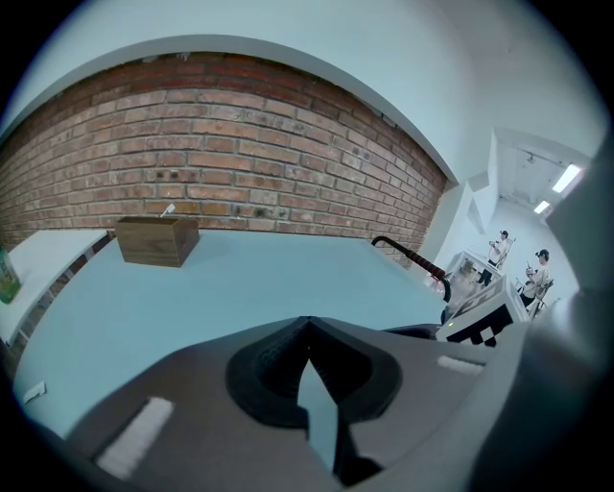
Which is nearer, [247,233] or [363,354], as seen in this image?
[363,354]

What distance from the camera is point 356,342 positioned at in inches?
2.54

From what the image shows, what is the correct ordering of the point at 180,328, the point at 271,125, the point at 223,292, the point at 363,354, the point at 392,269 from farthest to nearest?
the point at 392,269 → the point at 271,125 → the point at 223,292 → the point at 180,328 → the point at 363,354

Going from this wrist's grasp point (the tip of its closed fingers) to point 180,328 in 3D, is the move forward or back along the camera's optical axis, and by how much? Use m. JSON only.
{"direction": "forward", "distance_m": 0.074}

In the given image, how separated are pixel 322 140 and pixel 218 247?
0.568m

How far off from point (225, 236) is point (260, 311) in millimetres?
353

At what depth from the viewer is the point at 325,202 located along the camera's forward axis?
65.4 centimetres

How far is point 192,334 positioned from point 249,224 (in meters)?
0.459

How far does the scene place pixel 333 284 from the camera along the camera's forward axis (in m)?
0.399

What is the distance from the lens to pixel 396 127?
0.578m

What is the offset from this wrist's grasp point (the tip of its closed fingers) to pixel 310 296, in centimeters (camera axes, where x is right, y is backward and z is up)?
(0.1, -23.0, -7.0)

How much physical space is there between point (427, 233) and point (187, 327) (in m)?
1.717

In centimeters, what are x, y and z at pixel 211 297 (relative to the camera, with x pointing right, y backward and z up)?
(-20.0, -26.4, -10.9)

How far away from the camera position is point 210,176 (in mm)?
436

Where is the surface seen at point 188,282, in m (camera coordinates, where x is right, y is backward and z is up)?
(-0.273, -0.275, -0.085)

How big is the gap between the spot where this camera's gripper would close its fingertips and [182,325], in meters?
0.257

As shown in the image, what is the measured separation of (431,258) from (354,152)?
1.243m

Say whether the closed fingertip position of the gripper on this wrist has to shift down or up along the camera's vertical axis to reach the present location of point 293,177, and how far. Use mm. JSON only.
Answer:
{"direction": "up", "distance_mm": 329}

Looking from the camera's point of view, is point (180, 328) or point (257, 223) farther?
point (257, 223)

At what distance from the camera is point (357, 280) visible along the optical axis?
0.443 metres

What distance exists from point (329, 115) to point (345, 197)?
0.374 meters

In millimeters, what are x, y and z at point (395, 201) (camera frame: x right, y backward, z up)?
(570, -817, 283)

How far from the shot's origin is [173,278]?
0.877 ft

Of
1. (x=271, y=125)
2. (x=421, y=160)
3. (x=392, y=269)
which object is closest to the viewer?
(x=271, y=125)

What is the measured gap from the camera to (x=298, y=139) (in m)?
0.485

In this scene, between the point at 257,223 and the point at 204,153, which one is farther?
the point at 257,223

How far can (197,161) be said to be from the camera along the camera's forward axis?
0.394 metres
